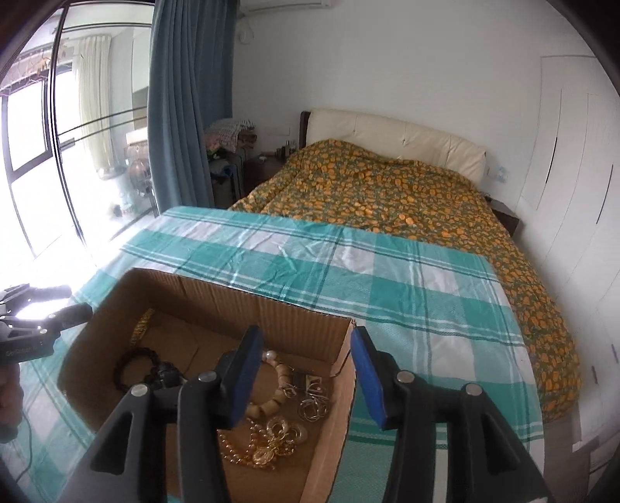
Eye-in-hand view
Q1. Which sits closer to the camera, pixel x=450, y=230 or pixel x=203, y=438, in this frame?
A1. pixel x=203, y=438

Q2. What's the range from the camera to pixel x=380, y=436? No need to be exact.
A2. ~198 mm

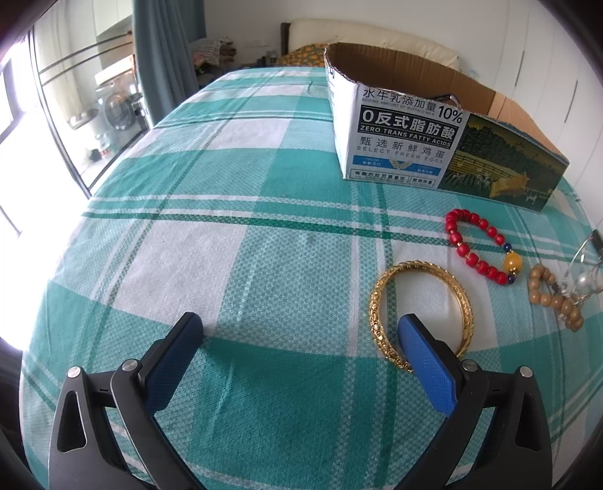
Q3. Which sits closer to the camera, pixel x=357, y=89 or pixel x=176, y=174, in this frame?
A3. pixel x=357, y=89

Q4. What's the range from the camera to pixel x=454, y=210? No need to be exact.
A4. ~151 mm

